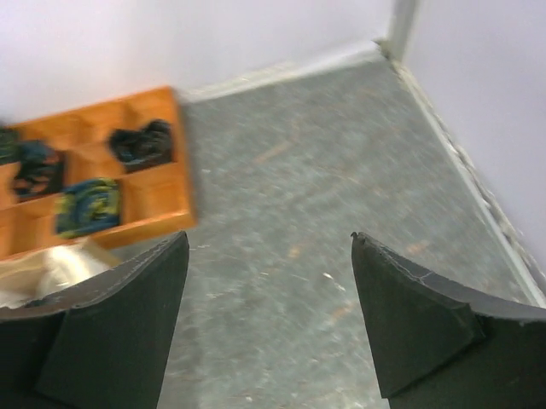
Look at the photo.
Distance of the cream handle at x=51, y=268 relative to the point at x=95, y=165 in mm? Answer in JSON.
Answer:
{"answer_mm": 266}
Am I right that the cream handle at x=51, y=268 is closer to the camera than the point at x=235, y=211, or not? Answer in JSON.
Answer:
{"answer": true}
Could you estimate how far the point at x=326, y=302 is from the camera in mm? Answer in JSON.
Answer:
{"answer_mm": 430}
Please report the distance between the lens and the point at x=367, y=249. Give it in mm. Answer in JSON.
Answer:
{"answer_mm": 127}
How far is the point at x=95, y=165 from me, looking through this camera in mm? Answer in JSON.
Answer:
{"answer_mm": 564}
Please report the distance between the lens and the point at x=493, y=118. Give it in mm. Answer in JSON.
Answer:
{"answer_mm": 457}
